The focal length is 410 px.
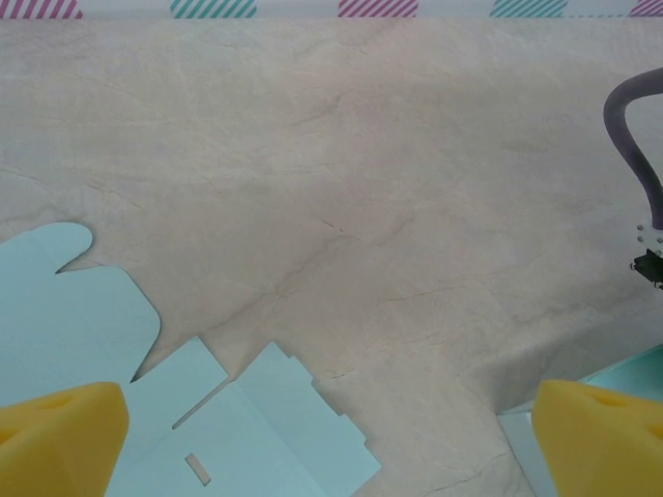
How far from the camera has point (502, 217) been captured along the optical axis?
0.33 m

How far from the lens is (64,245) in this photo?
298 mm

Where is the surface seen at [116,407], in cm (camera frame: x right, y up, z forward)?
(-4.7, -3.5, 9.1)

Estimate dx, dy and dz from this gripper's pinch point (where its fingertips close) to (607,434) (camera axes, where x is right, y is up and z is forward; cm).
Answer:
(4.9, 0.3, -2.2)

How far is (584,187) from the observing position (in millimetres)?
349

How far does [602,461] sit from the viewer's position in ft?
0.24

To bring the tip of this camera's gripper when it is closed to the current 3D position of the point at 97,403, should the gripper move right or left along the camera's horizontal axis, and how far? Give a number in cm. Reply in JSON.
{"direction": "left", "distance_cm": 4.8}

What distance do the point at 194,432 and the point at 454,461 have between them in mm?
161

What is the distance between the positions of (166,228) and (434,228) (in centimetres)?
20.8

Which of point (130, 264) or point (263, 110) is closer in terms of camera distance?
point (130, 264)

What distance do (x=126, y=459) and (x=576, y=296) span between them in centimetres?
32.5

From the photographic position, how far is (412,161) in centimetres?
35.2

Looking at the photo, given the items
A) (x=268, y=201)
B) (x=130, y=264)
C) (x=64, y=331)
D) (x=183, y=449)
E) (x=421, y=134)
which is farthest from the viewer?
(x=421, y=134)

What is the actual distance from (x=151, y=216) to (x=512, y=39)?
40.9 centimetres

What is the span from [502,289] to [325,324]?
0.444ft

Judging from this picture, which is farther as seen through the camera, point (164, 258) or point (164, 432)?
point (164, 258)

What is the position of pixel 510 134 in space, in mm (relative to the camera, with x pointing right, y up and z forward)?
(170, 107, 372)

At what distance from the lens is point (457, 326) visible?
0.943 ft

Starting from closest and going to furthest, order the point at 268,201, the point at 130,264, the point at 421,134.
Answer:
the point at 130,264 → the point at 268,201 → the point at 421,134

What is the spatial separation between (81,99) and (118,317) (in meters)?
0.22

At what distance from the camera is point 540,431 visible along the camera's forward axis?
91 millimetres

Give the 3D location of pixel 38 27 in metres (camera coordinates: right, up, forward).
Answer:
(-0.286, 0.222, 0.402)

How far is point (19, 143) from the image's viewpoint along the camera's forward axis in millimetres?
338

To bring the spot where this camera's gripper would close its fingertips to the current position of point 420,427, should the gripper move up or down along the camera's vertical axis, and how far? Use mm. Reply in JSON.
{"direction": "down", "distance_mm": 77}

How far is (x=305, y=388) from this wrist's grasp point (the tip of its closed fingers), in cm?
17.8

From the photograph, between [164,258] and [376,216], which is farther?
[376,216]

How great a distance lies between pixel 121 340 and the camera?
0.887 feet
